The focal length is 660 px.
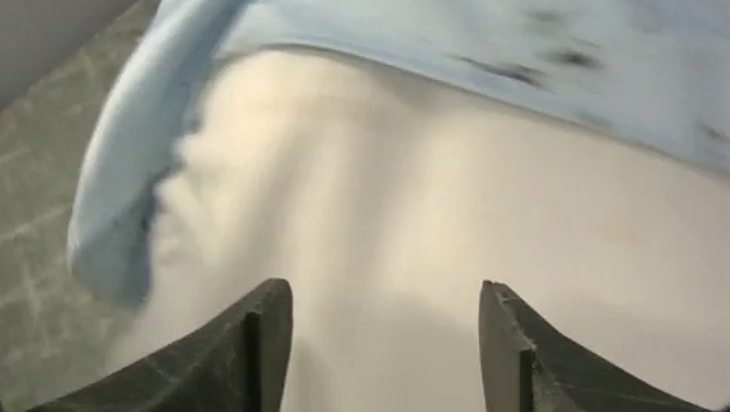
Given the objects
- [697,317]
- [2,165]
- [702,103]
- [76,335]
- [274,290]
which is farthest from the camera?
[2,165]

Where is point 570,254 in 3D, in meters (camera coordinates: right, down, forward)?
(0.057, 0.013, 0.177)

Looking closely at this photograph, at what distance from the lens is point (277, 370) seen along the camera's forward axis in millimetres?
130

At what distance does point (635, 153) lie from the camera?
0.188 metres

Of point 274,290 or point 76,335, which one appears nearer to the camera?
point 274,290

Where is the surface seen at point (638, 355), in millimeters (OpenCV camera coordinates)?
(70, 38, 163)

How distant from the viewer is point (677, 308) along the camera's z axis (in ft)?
0.549

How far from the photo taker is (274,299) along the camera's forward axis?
13.0 cm

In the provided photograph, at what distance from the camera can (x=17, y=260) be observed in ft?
1.725

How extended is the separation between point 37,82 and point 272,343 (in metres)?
0.603

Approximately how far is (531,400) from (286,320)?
0.221 feet

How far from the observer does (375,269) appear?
0.187m

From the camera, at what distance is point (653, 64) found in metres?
0.195

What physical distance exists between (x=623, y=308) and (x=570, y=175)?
0.135 feet

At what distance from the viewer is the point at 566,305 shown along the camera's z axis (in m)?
0.171

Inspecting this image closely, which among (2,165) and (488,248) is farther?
(2,165)

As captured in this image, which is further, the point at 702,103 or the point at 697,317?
the point at 702,103

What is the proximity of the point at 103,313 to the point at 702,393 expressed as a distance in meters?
0.418

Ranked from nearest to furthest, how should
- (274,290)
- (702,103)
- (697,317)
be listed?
(274,290) < (697,317) < (702,103)

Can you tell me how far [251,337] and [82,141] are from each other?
1.642ft

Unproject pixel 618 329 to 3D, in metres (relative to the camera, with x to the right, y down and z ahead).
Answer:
(0.067, 0.032, 0.167)

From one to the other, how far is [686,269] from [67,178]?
1.633 feet

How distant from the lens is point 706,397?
157 mm
